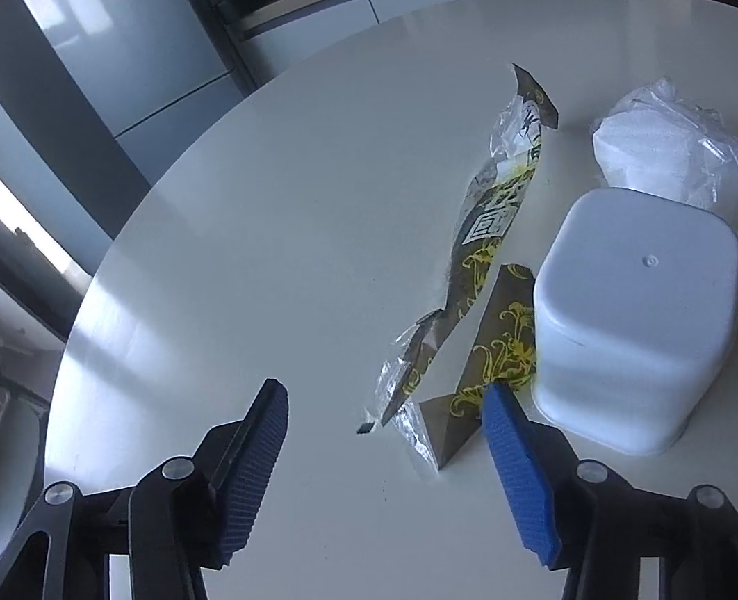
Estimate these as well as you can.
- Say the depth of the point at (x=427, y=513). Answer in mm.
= 133
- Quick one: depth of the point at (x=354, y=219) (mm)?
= 240
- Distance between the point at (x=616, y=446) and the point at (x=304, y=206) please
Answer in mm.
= 222
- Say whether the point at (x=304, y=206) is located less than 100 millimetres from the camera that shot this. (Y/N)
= N
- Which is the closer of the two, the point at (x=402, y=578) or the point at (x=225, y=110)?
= point at (x=402, y=578)
